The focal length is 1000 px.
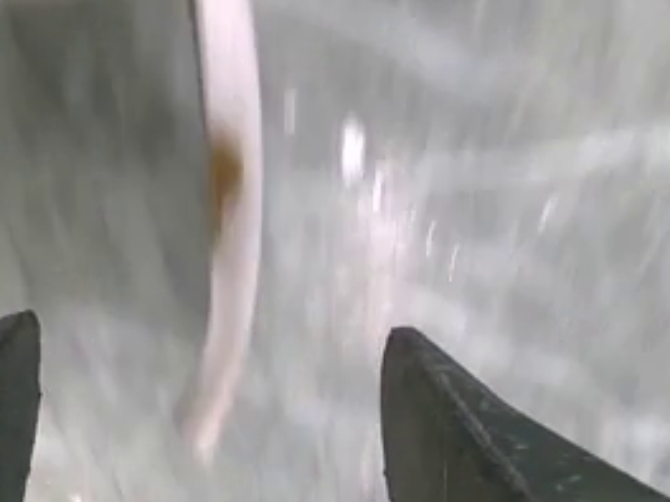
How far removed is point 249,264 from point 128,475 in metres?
0.05

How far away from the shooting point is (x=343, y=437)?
22.2 centimetres

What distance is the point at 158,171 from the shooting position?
19.9 centimetres

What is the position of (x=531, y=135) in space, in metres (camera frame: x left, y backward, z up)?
(-0.041, -0.215, 0.025)

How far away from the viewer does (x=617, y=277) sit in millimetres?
228

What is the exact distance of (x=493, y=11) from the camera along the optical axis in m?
0.21

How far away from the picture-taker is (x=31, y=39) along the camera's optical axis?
18.8 cm

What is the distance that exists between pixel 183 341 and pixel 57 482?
41mm

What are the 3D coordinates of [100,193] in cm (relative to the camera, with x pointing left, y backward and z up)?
(4.8, -19.8, 1.2)

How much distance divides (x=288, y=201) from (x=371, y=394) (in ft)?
0.16

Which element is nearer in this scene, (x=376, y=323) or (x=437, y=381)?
(x=437, y=381)

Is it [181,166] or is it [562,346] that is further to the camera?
[562,346]

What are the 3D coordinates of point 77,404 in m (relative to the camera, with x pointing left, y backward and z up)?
(0.055, -0.207, -0.032)

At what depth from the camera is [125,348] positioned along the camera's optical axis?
8.12 inches

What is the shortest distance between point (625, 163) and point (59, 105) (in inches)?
4.78

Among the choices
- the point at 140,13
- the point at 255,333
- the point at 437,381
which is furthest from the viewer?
the point at 255,333

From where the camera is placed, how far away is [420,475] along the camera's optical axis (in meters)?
0.12

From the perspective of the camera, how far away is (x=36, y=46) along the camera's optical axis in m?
0.19

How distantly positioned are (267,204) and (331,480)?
0.213 ft

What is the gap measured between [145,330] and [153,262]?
0.049ft

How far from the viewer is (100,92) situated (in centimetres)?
19.3

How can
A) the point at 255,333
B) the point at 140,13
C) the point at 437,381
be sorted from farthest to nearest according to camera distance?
the point at 255,333 → the point at 140,13 → the point at 437,381

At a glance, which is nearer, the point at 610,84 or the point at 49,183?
the point at 49,183
